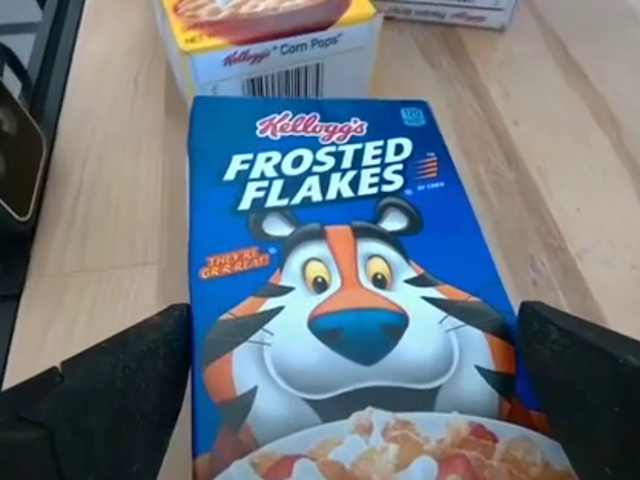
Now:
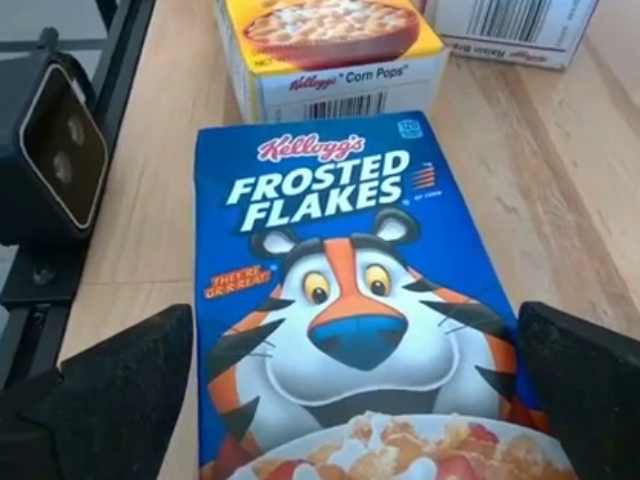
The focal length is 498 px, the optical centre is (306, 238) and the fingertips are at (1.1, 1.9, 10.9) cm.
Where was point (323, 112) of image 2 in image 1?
[260, 87]
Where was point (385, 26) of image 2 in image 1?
out of view
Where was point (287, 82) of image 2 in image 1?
[220, 57]
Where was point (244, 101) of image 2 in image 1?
[181, 80]
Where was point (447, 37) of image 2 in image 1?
[387, 2]
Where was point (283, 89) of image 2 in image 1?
[216, 66]
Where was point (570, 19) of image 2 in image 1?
out of view
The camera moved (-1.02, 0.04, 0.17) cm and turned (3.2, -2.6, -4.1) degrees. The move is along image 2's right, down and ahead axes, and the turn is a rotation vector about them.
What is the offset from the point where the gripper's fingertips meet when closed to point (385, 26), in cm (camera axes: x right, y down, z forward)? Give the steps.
Match in image 1: out of view, so can't triangulate
Depth by eye ≈ 18.0 cm
Right of the camera = (x - centre x) × depth / focal length = (385 - 306) × 18.0 / 498 = 2.9 cm
Down from the camera = (y - centre y) × depth / focal length = (26 - 238) × 18.0 / 498 = -7.7 cm
From the fingertips = (right, down, depth) - fingertips = (2.9, -7.7, 18.0) - (1.1, 1.9, 10.9) = (1.8, -9.6, 7.1) cm
Would closing now pinch that exact spot? no
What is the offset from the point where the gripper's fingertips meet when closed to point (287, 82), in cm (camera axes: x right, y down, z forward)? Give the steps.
Match in image 1: (220, 57)
Lens distortion: small
With the camera's turn undone = (220, 57) rotated by (-3.2, 2.6, 4.1) degrees = (256, 84)
Disparity in x = 256 - 287 = -31 px
Pixels from centre = 256 - 306 = -50 px
Depth = (focal length × move right - pixels from centre × move ahead) / disparity = (498 × (-1.02) - (-50) × 0.17) / (-31) = (-507.96 - (-8.5)) / (-31) = -499.46 / (-31) = 16.1 cm
Right of the camera = (x - centre x) × depth / focal length = (287 - 306) × 16.1 / 498 = -0.6 cm
Down from the camera = (y - centre y) × depth / focal length = (82 - 238) × 16.1 / 498 = -5.0 cm
From the fingertips = (right, down, depth) - fingertips = (-0.6, -5.0, 16.1) - (1.1, 1.9, 10.9) = (-1.7, -6.9, 5.2) cm
Would closing now pinch that exact spot? no
